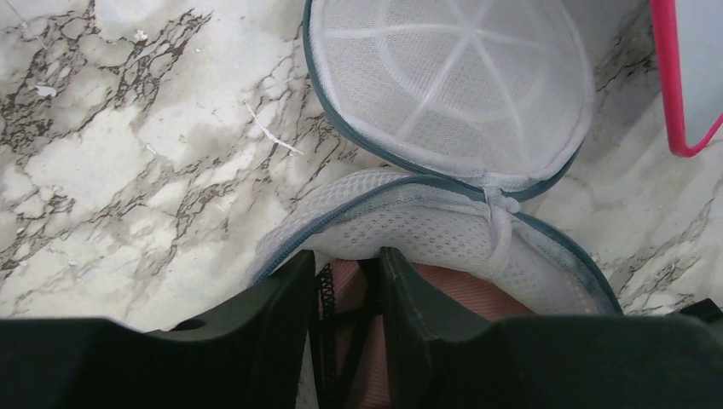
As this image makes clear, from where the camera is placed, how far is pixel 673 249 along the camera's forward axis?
0.253m

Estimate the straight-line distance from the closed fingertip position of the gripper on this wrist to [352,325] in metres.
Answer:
0.038

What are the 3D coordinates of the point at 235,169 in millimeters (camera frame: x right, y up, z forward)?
(-72, 22, 206)

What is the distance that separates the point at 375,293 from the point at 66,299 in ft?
0.563

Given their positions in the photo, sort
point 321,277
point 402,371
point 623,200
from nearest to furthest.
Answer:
point 402,371
point 321,277
point 623,200

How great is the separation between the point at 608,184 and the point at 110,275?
308mm

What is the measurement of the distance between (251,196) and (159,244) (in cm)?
5.7

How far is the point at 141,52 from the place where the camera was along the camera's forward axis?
193 millimetres

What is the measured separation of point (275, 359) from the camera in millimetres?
83

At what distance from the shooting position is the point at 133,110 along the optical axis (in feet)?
0.641

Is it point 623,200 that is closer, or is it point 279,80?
point 279,80

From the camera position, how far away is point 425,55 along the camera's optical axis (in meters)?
0.186

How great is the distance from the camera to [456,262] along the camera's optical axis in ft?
0.514

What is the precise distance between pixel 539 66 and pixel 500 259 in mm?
115

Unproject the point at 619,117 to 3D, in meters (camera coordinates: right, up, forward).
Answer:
(0.165, 0.060, 0.237)

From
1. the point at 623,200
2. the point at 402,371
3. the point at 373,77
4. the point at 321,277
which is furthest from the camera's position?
the point at 623,200

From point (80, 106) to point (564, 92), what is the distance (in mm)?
259

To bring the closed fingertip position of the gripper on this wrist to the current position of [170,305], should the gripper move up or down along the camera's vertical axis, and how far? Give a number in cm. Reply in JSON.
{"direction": "down", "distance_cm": 3.6}

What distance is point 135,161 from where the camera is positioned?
19.8 cm

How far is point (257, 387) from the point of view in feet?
0.230

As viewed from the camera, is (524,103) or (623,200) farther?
(623,200)

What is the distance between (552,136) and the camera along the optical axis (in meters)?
0.191

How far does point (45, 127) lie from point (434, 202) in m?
0.202

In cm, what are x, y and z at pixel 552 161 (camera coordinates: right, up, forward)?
(9.6, 2.4, 18.7)

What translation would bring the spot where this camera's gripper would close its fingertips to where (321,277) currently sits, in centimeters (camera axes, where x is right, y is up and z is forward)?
(-1.2, -1.1, 1.0)

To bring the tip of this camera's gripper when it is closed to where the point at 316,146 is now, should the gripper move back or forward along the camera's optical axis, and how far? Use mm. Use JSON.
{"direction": "forward", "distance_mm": 62}

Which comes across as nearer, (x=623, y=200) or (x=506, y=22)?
(x=506, y=22)
